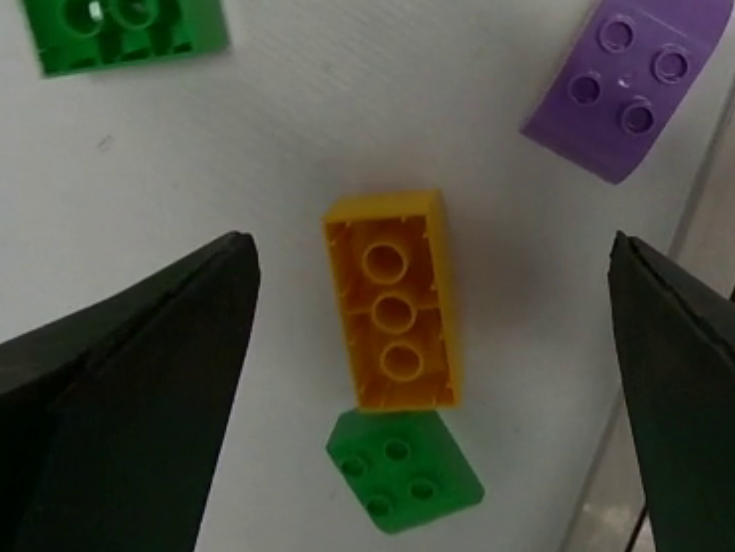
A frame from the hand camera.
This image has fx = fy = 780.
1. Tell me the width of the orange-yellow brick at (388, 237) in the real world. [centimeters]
3.3 cm
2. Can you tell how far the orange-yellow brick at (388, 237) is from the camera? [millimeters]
221 mm
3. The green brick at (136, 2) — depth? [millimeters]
211 mm
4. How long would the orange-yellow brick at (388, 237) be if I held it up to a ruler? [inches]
2.6 in
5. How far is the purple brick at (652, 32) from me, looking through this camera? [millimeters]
197 mm
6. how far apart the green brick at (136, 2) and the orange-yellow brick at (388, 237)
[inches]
3.7 in
